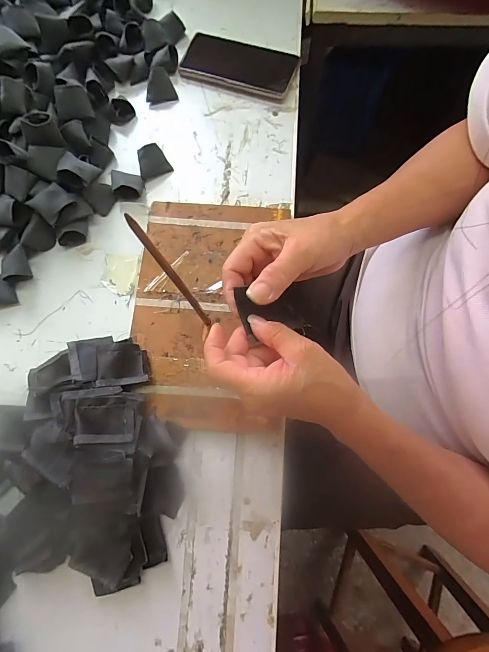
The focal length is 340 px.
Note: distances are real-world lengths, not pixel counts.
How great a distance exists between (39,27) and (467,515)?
719 millimetres

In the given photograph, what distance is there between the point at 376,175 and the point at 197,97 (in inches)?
29.83

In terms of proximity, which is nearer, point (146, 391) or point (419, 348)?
point (419, 348)

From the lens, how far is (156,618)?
346 millimetres

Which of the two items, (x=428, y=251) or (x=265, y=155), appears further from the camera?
(x=265, y=155)

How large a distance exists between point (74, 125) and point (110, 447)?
39.6 cm

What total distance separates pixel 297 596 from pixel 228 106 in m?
1.249

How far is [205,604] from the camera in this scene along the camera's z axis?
34.7 centimetres

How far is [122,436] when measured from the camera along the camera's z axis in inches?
13.45

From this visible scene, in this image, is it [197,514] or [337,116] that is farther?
[337,116]

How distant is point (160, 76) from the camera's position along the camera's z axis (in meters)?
0.474

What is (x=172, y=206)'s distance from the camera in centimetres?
44.0

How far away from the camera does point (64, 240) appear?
1.417 feet

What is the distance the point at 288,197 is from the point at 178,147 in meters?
0.173

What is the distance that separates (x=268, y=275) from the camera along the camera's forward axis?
9.91 inches

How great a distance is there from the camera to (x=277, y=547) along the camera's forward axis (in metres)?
0.356

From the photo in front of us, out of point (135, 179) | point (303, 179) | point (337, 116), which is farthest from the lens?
point (303, 179)

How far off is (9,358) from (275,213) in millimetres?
368

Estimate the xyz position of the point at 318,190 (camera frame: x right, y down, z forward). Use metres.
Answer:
(0.232, -0.426, 1.082)

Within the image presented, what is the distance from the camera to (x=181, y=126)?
0.489m

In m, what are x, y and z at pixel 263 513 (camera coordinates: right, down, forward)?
(0.020, 0.199, 0.366)

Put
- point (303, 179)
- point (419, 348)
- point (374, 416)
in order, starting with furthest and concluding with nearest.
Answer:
1. point (303, 179)
2. point (419, 348)
3. point (374, 416)

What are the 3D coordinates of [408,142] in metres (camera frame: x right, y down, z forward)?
(0.480, -0.537, 1.009)
